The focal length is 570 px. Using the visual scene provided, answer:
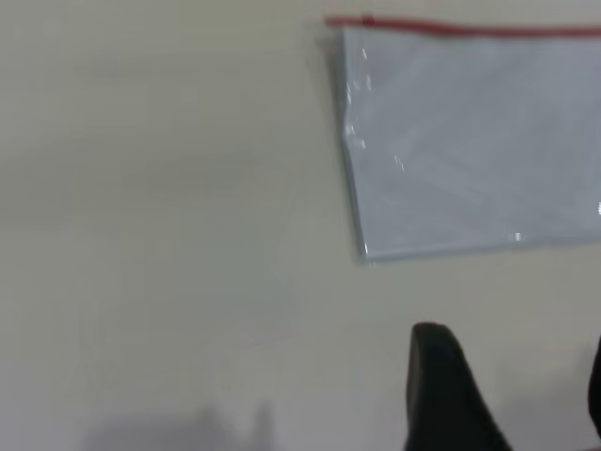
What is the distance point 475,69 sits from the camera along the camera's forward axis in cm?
56.0

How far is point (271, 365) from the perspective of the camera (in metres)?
0.44

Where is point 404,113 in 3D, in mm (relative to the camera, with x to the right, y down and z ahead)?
(89, -110, 529)

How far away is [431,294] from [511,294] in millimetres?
72

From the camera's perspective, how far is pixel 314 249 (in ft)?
1.55

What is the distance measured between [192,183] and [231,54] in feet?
0.43

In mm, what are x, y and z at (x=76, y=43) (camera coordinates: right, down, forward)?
(-196, -161, 494)

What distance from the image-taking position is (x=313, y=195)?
0.49m

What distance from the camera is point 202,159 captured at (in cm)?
48.1

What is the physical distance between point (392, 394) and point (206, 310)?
0.519 ft

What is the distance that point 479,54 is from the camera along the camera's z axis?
566mm

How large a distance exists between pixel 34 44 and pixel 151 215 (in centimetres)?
18.1

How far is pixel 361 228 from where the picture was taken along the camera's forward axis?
0.49 metres

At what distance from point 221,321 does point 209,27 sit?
0.27 metres

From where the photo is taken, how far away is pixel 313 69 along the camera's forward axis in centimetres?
52.9

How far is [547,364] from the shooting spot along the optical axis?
0.48m

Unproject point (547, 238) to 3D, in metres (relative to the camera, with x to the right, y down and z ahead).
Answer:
(0.215, 0.005, 0.516)

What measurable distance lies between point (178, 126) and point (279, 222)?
11.8cm
